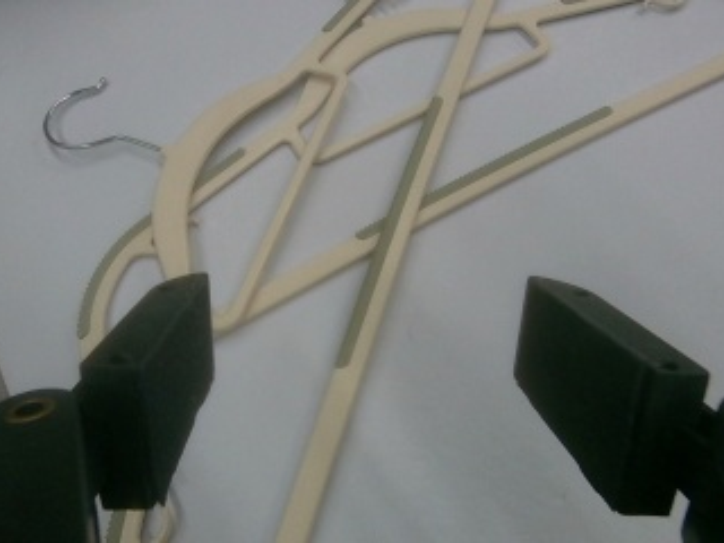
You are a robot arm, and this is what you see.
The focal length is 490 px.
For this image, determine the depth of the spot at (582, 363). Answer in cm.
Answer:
About 8.3 centimeters.
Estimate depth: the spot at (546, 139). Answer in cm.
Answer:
About 25.9 centimeters.
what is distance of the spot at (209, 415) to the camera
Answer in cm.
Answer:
About 20.1 centimeters.
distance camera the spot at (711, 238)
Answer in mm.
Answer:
About 238 millimeters.
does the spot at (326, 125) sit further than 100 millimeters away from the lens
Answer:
Yes.
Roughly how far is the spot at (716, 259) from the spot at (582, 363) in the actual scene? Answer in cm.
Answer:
About 19.6 centimeters.
